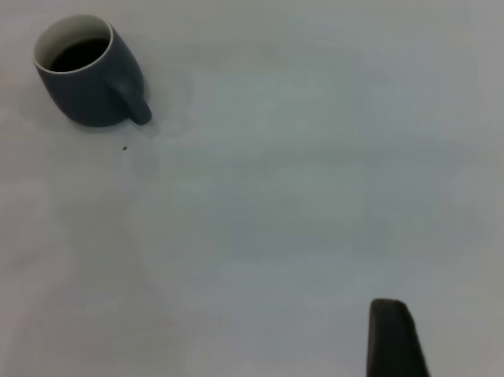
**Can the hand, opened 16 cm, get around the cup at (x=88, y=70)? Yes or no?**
Yes

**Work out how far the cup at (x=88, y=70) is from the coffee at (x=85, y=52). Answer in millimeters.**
Roughly 92 mm

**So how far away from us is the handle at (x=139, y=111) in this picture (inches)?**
Roughly 22.7 in

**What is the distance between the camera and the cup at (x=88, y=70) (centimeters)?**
Roughly 53.3 cm

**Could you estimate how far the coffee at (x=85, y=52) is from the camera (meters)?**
Roughly 0.611 m

